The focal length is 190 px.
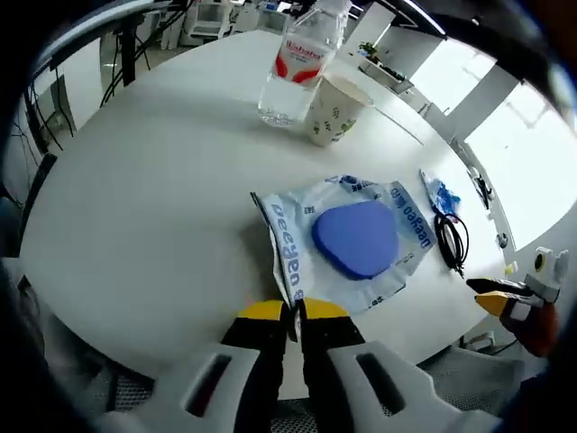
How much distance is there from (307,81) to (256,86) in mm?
142

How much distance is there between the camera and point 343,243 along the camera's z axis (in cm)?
15.4

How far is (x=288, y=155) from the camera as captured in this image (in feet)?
0.651

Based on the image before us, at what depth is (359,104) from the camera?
163 mm

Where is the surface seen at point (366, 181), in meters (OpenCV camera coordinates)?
(0.085, -0.039, 0.210)

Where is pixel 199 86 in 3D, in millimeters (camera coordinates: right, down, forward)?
(-138, -189, 207)

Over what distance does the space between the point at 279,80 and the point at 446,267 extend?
36.6 centimetres

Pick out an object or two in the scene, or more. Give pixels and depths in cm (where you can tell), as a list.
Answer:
- paper cup (335,108): 17.3 cm
- cable (451,239)
- round white table (153,198): 12.1 cm
- water bottle (302,63)

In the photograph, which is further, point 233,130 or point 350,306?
point 233,130

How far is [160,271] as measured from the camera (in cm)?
10.2

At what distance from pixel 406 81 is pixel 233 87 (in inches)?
135.66

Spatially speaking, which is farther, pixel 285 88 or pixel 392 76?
pixel 392 76

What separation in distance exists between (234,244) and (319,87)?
178mm

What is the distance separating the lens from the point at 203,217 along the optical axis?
0.133m

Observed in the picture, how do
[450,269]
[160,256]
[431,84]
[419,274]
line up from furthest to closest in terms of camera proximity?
[431,84], [450,269], [419,274], [160,256]

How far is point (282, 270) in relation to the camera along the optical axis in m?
0.122

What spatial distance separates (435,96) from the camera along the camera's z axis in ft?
7.656

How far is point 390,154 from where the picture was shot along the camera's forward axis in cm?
31.7
